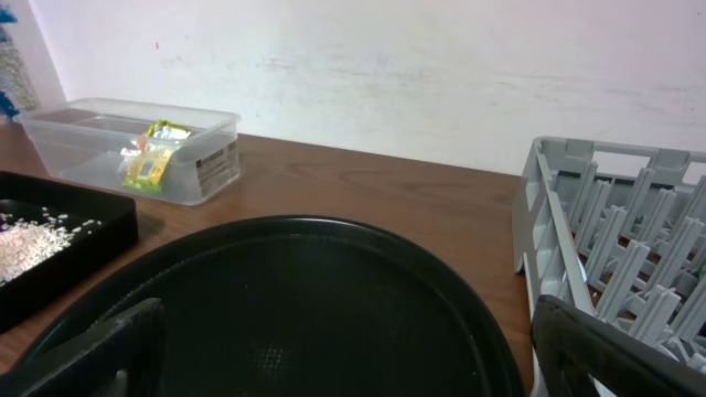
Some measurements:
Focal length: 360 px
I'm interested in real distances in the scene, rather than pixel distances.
need distance the spot at pixel 22,53 to the spot at pixel 629,191
Roughly is fine. Say it as you would aloud.
=> One thousand one hundred ninety-seven millimetres.
At what distance from the camera does the spot at pixel 671,353 appear? Roughly is fine. Say it as you would aloud.
=> Two hundred seventy millimetres.
The spot at pixel 311,353 — depth? Roughly is fine. Say it as you would aloud.
=> Two hundred eighty-five millimetres.
